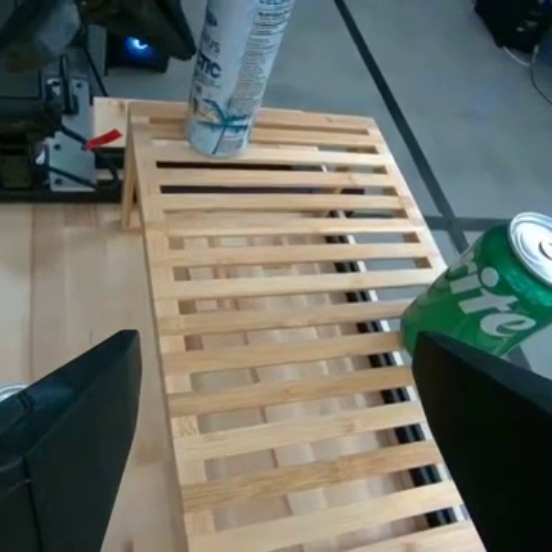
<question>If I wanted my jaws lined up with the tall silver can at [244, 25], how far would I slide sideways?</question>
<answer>It's 11 mm left.</answer>
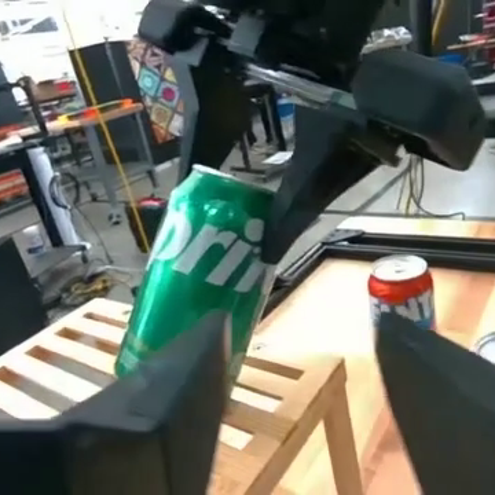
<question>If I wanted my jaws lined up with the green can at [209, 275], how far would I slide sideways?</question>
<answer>It's 36 mm left.</answer>
